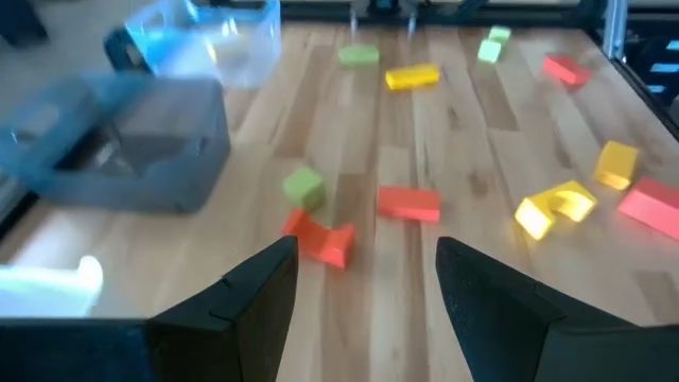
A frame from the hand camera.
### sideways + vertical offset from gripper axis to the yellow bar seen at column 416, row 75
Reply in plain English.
Aligning the claw with the yellow bar seen at column 416, row 75 in the tool frame takes 3.8 inches to the right and 1.8 inches up.

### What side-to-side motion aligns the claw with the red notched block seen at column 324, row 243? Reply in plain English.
The lateral shift required before the jaws line up with the red notched block seen at column 324, row 243 is 1.1 inches to the left.

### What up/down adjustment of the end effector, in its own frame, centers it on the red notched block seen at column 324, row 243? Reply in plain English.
The up/down move of the end effector in its own frame that lines it up with the red notched block seen at column 324, row 243 is 3.7 inches down.

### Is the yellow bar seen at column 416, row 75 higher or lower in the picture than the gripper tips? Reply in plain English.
In the picture, the yellow bar seen at column 416, row 75 appears higher than the gripper tips.

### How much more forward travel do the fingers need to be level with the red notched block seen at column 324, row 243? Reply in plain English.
The forward offset of the red notched block seen at column 324, row 243 from the gripper's fingertips along the gripper's pointing direction is 7.1 inches.

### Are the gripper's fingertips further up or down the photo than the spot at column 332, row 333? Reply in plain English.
The gripper's fingertips are further up in the photo.

